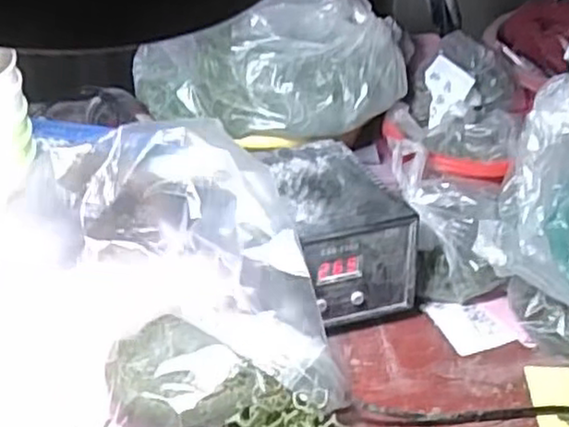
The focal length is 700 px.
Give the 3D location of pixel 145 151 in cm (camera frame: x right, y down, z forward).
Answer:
(-9.2, -4.1, 46.0)

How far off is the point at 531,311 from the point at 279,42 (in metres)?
0.28

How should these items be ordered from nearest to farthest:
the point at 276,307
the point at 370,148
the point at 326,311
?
the point at 276,307 < the point at 326,311 < the point at 370,148

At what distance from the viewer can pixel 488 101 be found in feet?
2.02

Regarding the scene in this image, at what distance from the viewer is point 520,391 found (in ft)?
1.53

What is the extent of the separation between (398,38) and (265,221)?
263 millimetres

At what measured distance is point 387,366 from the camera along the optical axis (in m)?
0.48

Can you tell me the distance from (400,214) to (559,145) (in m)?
0.11

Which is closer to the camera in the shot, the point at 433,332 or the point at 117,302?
the point at 117,302

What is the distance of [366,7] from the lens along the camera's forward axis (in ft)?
1.99

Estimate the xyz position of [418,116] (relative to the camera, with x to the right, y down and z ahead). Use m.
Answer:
(0.120, -0.086, 0.635)

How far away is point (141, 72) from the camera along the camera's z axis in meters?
0.63

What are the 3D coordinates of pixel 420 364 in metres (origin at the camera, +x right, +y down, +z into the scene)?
(0.095, 0.105, 0.487)

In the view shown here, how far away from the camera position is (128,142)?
1.521 feet

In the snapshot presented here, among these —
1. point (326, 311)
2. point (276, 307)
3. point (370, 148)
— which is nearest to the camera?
point (276, 307)

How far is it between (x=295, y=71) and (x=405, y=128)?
116 mm

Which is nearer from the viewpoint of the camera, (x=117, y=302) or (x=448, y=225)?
(x=117, y=302)

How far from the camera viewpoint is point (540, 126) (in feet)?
1.47

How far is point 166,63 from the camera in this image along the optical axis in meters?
0.62

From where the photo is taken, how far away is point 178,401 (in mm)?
415

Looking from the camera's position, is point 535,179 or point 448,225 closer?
point 535,179

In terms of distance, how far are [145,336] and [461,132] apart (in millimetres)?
314

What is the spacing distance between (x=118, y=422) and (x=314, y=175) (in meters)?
0.23
